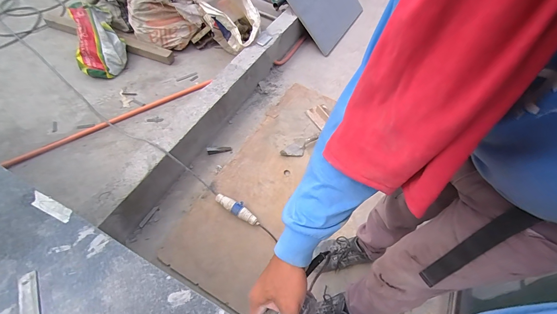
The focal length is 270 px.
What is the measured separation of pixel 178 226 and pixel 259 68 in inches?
36.94

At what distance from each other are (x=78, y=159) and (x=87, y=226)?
987mm

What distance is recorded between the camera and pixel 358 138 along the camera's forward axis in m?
0.298

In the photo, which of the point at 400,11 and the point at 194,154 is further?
the point at 194,154

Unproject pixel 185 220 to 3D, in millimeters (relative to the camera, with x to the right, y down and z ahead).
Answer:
(-395, 270, 1144)

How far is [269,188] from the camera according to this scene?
126.1 centimetres

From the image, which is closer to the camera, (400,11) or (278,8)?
(400,11)

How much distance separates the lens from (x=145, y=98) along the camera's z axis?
1.524m

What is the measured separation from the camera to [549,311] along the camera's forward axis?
211mm

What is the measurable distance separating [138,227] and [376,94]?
1.151m

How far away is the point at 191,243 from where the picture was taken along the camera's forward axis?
1.093m

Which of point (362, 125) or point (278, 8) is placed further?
point (278, 8)

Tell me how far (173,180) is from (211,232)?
309mm

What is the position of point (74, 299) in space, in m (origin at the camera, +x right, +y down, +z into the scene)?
(-0.332, 0.232, 0.439)

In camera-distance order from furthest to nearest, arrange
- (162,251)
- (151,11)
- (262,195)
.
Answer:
1. (151,11)
2. (262,195)
3. (162,251)

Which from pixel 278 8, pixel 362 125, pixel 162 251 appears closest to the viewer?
pixel 362 125

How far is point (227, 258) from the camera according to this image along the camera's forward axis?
105.7 centimetres

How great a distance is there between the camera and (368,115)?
0.918 feet

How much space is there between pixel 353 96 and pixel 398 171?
9.1cm

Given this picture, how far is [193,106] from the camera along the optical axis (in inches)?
49.34

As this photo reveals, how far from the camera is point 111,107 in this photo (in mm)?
1484

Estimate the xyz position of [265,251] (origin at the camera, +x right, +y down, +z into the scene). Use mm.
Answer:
(-54, 379, 1084)

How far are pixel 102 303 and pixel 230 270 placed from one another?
0.640 meters
